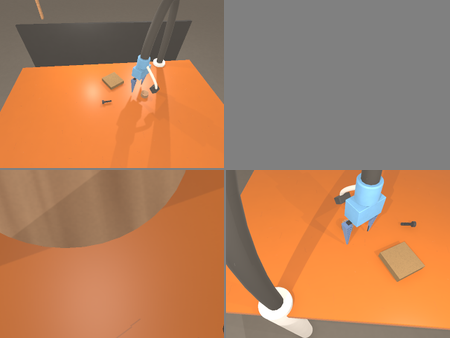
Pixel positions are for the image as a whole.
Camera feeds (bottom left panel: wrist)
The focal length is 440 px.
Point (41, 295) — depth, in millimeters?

about 138mm

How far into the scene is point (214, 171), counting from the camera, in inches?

about 4.3in

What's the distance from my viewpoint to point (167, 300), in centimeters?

about 14.3cm

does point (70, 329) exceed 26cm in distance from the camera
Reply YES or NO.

NO

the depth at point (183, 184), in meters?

about 0.113m

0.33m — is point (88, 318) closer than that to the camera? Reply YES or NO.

YES

